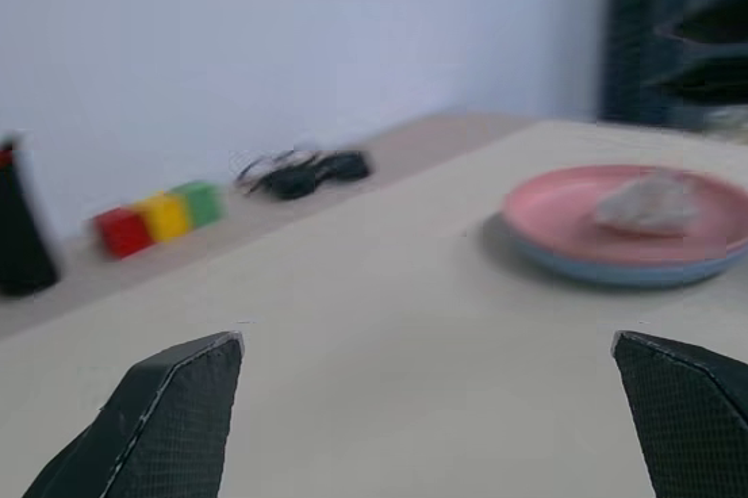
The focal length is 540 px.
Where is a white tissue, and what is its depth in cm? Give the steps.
Position in the image: (655, 203)
Edge pixels: (646, 176), (646, 234)
Span in pixels = 234 - 176 = 58 px
Real span: about 4.7 cm
Depth = focal length * real span / span in pixels = 540 * 4.7 / 58 = 43.8 cm
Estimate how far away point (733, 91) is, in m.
0.303
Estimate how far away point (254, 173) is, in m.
0.730
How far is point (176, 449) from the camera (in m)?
0.072
